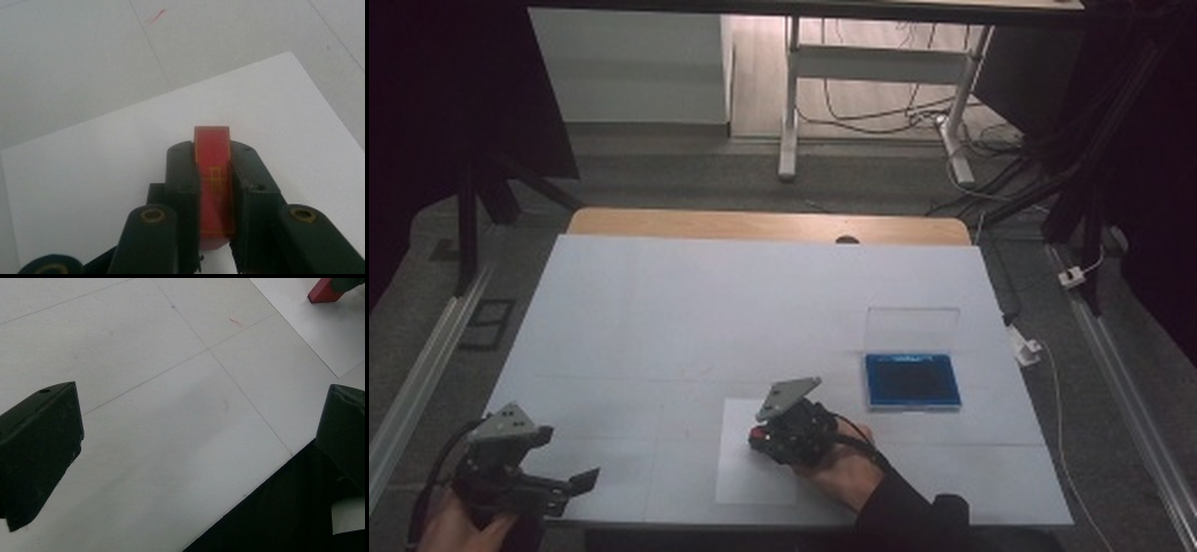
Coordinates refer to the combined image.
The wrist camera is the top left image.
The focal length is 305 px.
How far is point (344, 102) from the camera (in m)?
0.14
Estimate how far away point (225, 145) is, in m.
0.10
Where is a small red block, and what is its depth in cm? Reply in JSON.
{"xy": [215, 183], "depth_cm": 9.0}
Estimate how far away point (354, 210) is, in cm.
12.3
